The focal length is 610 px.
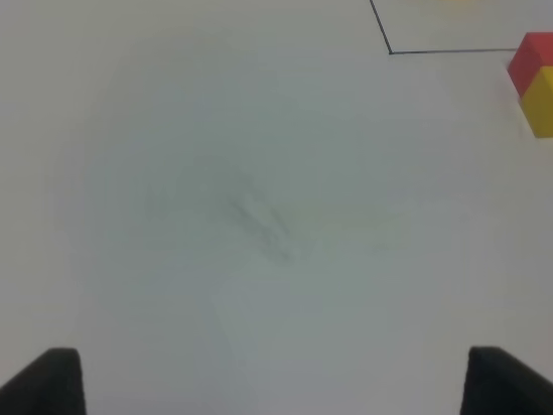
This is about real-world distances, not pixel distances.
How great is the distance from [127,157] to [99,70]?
0.082 m

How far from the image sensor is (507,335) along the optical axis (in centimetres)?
34.1

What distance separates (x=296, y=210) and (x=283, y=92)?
4.03 inches

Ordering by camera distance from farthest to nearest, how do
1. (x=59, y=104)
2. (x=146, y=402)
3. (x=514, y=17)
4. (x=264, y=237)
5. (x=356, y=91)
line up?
(x=514, y=17)
(x=356, y=91)
(x=59, y=104)
(x=264, y=237)
(x=146, y=402)

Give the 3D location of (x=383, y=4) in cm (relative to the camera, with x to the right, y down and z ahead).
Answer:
(8.7, -16.5, 50.6)

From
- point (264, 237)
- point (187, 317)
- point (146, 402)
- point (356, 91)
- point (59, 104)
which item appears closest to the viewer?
point (146, 402)

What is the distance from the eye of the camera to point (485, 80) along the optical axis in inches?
18.34

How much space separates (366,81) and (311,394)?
239 millimetres

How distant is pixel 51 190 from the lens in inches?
14.23

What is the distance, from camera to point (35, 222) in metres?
0.348

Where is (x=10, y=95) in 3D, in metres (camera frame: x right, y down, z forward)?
(-0.174, -0.073, 0.401)

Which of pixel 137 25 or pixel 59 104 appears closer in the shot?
pixel 59 104

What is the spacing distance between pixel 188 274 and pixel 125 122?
121 mm

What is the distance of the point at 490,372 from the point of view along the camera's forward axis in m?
0.110

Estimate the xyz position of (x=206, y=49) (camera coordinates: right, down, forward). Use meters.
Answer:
(-0.051, -0.115, 0.450)

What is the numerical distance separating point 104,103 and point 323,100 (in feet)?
0.494

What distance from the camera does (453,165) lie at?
411 mm

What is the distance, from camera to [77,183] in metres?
0.367

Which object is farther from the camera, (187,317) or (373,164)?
(373,164)

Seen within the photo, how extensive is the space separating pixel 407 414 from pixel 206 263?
0.435ft

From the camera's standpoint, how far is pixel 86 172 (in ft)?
1.222

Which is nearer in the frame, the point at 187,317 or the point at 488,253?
the point at 187,317

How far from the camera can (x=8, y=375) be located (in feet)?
0.969
